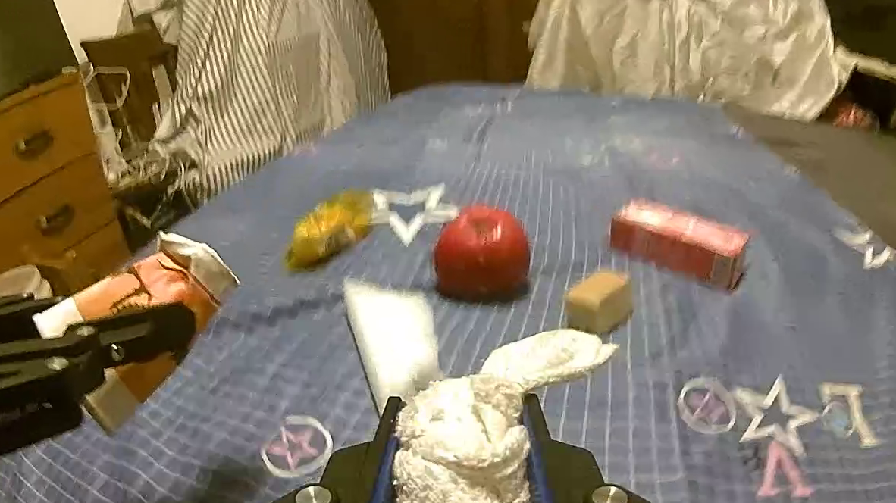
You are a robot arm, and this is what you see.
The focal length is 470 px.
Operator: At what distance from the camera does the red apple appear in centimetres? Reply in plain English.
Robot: The red apple has a depth from the camera of 33.4 cm.
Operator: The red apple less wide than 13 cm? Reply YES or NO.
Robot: YES
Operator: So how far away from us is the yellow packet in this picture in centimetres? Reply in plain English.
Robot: The yellow packet has a depth from the camera of 42.4 cm.
